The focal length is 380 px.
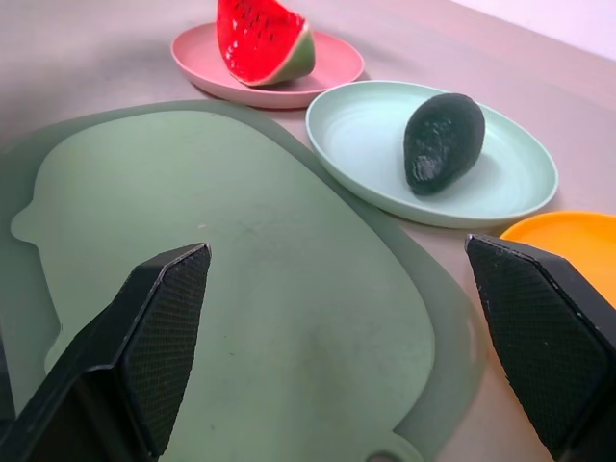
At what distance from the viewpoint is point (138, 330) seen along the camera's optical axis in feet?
0.203

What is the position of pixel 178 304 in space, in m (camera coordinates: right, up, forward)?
(-0.025, -0.015, 0.078)

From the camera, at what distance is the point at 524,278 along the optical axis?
2.99 inches

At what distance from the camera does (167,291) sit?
0.073 m

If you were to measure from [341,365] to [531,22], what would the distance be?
69.5 cm

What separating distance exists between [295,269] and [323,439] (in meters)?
0.089

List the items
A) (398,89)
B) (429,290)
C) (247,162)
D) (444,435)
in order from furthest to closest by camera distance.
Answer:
1. (398,89)
2. (247,162)
3. (429,290)
4. (444,435)

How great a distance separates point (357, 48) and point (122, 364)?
49.0 centimetres

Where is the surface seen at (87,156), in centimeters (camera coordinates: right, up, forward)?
(-15.1, 5.1, 26.3)

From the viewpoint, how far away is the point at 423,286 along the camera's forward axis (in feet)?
0.698

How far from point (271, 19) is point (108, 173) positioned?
186 mm

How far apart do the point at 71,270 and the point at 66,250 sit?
0.016 m

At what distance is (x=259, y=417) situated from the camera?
0.509 ft

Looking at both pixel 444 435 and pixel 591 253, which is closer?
pixel 444 435

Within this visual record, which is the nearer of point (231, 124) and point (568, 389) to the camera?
point (568, 389)

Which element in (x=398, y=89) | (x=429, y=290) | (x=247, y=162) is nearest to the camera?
(x=429, y=290)

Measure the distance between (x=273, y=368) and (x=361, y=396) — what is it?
40 mm

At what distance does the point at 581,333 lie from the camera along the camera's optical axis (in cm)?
6.1

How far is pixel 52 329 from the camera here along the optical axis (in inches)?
6.83

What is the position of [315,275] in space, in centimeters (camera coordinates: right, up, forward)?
(0.7, -2.5, 21.1)

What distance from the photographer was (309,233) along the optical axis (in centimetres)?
23.3

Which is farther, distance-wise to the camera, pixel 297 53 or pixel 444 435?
pixel 297 53

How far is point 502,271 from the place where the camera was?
84mm
